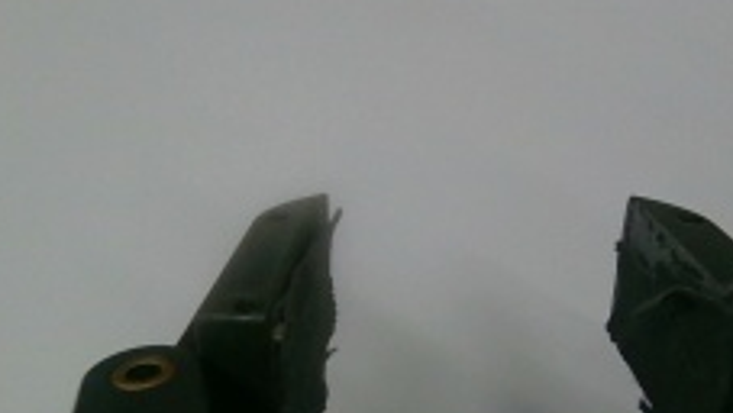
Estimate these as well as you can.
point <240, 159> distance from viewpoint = 0.212 meters
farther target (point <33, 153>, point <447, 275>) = point <33, 153>
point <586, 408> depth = 0.161 meters
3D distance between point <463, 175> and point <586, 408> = 0.076 meters
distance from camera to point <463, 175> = 0.206 meters
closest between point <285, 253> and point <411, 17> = point <285, 253>
